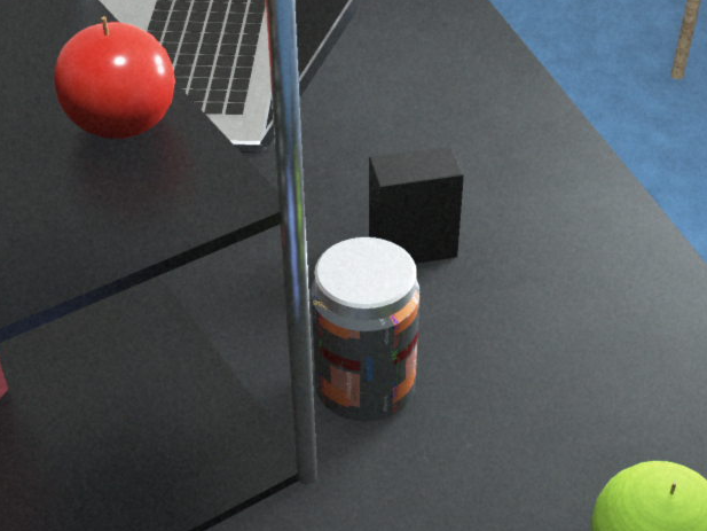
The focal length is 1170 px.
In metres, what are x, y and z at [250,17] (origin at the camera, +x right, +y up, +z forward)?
(-0.103, 0.248, 1.176)

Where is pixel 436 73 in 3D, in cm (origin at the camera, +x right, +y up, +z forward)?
(8.0, 18.4, 112.7)

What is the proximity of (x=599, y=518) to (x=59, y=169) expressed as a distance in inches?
14.75

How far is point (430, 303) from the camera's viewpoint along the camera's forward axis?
2.968 feet

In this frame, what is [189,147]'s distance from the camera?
0.660m

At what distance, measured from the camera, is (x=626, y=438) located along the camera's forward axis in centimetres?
80.9

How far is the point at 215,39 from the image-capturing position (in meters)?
1.148

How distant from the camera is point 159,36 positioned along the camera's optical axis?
3.781ft

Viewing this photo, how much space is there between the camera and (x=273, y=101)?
1.874 ft

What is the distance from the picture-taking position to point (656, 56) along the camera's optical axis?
2.603 metres

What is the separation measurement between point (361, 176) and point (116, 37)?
16.12 inches

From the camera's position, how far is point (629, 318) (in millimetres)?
892

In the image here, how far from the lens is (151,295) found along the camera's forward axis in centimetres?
90.1

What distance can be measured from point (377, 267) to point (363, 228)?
0.676 feet

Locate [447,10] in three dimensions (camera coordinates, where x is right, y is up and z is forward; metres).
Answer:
(0.097, 0.263, 1.208)
